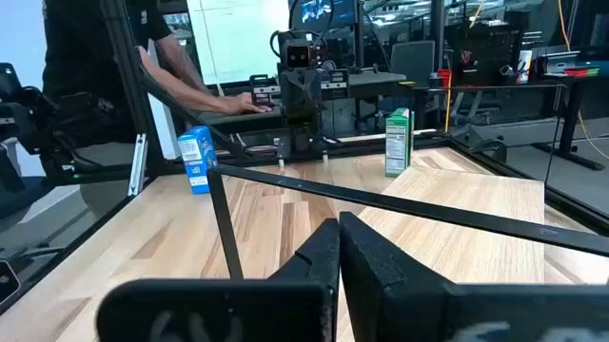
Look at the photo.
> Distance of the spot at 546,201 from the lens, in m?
roughly 0.471 metres
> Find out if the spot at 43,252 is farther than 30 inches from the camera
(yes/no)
no
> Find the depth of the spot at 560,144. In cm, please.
roughly 304.0 centimetres
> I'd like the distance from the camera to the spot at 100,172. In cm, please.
roughly 78.8 centimetres
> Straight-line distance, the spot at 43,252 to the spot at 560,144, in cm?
roughly 389.6 centimetres
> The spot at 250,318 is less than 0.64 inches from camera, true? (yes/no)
no
